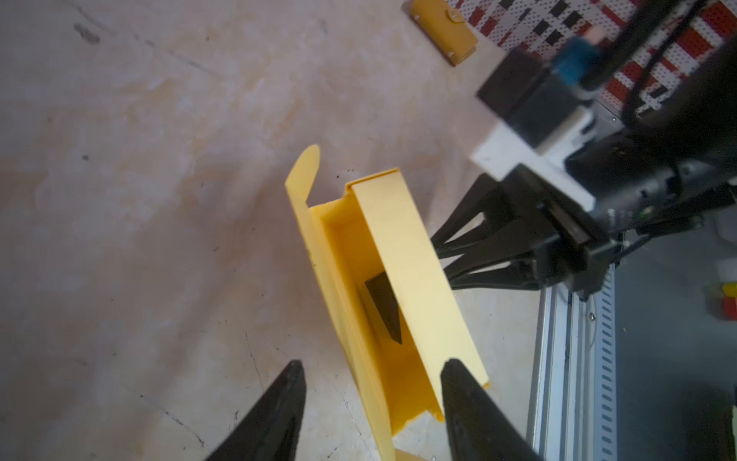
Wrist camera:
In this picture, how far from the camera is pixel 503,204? Estimated at 19.5cm.
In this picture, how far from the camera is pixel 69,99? Estimated at 21.9cm.
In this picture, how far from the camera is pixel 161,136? Estimated at 23.6cm.
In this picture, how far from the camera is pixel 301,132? Estimated at 28.6cm.
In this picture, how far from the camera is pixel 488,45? Estimated at 45.6cm.
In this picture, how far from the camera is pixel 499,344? Estimated at 30.4cm.
